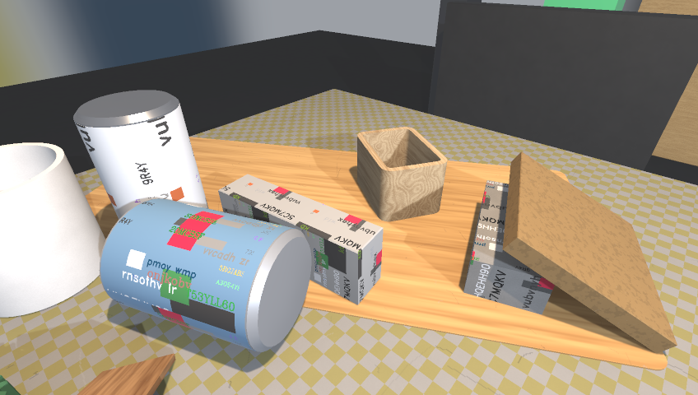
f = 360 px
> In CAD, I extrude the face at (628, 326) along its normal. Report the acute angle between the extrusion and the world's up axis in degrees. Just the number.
90
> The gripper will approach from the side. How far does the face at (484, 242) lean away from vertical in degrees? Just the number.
90
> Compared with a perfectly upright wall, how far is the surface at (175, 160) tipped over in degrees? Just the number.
0
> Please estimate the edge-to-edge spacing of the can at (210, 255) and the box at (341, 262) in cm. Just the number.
0.5
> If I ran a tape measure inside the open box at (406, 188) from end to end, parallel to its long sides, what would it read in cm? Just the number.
7.6
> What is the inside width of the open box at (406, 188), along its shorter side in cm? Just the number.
5.2
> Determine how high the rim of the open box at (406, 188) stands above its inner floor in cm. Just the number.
4.8
